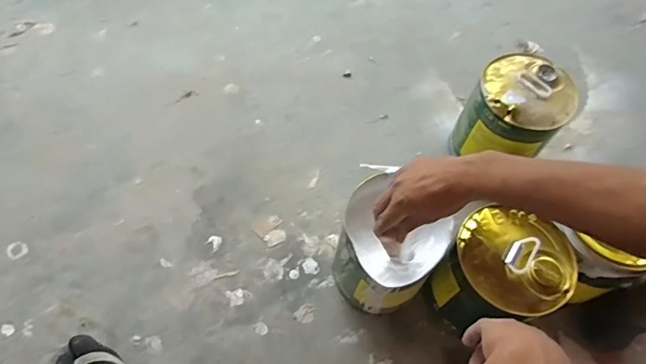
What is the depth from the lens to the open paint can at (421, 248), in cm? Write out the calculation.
Edges: (473, 202), (385, 313)
Actual size across the view ≈ 22.8 cm
Size in pixels = √((473 - 385)² + (313 - 202)²) = 142 px
Focal length ≈ 460 px
Depth = focal length × actual size / size in pixels = 460 × 22.8 / 142 = 73.9 cm
